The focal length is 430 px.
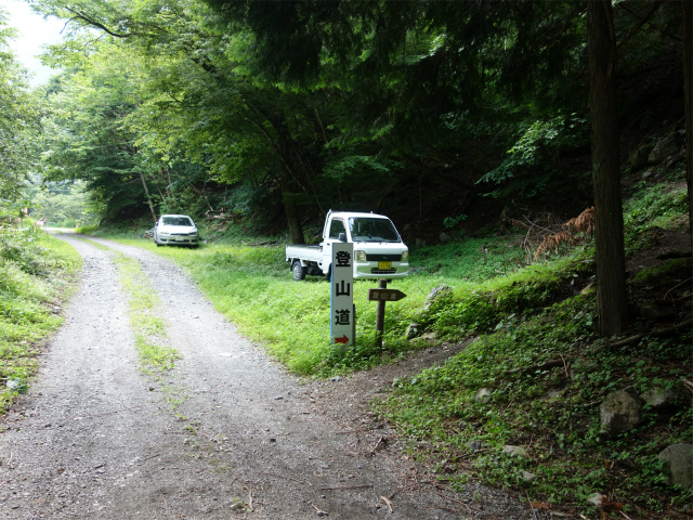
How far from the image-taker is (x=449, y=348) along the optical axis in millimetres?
6234

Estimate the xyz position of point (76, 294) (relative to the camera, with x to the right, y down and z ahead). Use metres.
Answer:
(-6.50, 0.82, 10.41)

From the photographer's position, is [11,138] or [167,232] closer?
[11,138]

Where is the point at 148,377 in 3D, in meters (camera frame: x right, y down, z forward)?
(-2.69, 1.60, 5.88)

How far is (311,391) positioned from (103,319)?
5.29 metres

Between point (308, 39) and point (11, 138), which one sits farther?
point (11, 138)

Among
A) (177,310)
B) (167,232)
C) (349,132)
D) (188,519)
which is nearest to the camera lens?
(188,519)

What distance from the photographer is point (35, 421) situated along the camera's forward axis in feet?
14.7

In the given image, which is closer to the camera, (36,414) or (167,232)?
(36,414)

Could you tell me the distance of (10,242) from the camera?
10680 millimetres

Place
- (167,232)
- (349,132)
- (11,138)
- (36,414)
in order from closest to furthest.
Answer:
1. (36,414)
2. (349,132)
3. (11,138)
4. (167,232)

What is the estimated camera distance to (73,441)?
4133 mm

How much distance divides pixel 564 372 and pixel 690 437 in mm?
1257

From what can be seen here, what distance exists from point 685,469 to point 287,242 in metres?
18.1

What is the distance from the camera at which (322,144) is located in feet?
56.3

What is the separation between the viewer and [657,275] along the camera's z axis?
17.0 ft

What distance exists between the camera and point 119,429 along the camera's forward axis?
441cm

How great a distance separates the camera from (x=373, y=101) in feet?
19.6

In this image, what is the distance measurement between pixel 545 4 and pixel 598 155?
224 cm

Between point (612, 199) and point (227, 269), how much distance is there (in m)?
12.2

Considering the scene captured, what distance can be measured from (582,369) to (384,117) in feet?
13.0

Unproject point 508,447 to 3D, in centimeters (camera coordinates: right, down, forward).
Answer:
(142, 164, 378)

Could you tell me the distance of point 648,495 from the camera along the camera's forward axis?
3.01 m
